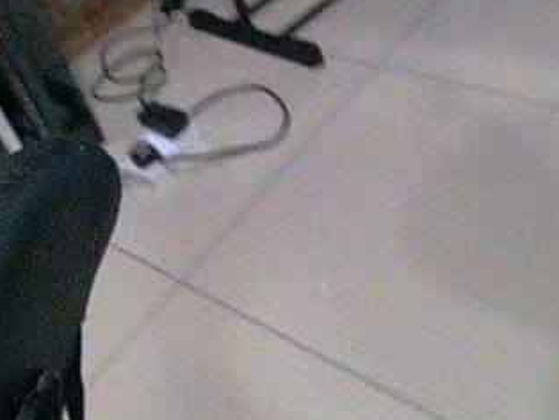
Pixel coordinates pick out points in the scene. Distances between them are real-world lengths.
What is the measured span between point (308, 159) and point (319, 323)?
306 mm

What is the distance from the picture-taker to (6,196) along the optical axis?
0.080 metres

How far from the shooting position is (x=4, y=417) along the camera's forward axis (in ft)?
0.230

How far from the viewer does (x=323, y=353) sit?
949 millimetres

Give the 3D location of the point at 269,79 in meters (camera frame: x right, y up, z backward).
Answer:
(-0.017, 0.246, -1.352)

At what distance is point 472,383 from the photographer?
0.877 meters

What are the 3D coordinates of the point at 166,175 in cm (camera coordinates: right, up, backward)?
(-18.9, 6.0, -123.8)

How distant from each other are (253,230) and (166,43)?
59.4 cm

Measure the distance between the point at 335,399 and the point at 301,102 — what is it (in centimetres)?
56.5

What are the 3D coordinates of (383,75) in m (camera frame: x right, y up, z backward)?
(0.187, 0.240, -1.281)

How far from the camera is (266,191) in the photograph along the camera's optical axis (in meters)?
1.158

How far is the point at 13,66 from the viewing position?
46.48 inches

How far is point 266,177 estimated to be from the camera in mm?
1180

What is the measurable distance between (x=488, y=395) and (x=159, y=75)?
35.28 inches

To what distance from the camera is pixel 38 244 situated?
0.073m

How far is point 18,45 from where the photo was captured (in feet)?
3.806
